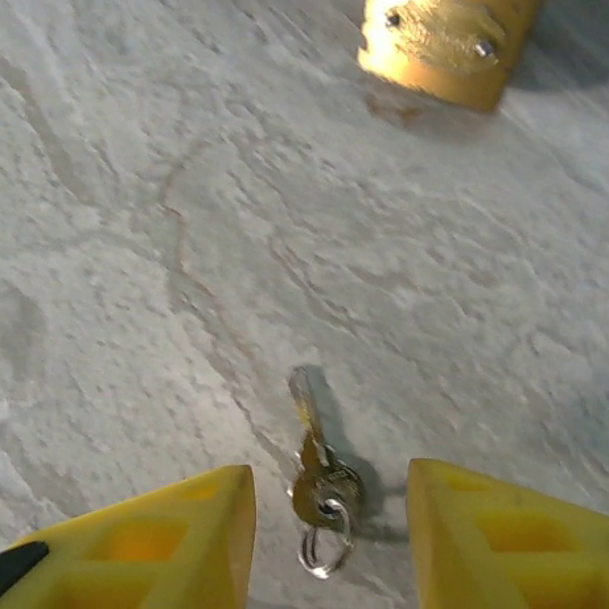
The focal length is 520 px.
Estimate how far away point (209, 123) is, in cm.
11.9
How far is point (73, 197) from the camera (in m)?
0.12
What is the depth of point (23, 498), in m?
0.12
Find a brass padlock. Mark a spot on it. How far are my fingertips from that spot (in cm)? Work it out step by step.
Where the fingertips would meet: pixel (333, 487), depth: about 9.4 cm
Brass padlock: pixel (447, 35), depth: about 9.1 cm
Ahead = object depth - fingertip depth = 9.1 - 9.4 = -0.3 cm
Right of the fingertips: about 2.0 cm
Down from the fingertips: about -8.1 cm
Distance = sqrt(ahead^2 + right^2 + down^2) = sqrt((-0.3)^2 + 2.0^2 + (-8.1)^2) = 8.3 cm
